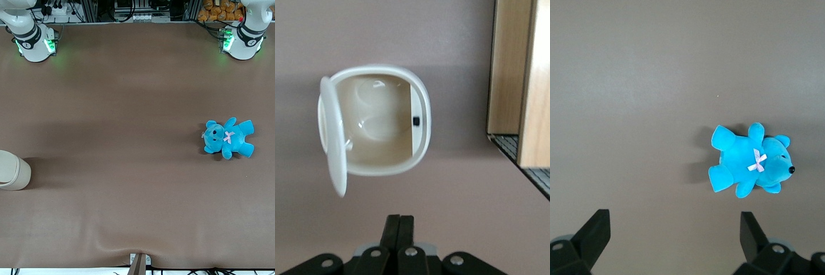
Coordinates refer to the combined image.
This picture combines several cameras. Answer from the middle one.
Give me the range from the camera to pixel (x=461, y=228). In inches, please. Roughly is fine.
20 inches

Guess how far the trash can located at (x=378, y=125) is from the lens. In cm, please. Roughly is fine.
46 centimetres

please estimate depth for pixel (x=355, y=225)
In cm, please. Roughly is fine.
52 centimetres

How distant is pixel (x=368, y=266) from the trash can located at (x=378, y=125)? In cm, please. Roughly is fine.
37 centimetres

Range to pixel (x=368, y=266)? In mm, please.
101 millimetres

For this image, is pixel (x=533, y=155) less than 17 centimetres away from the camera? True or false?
false

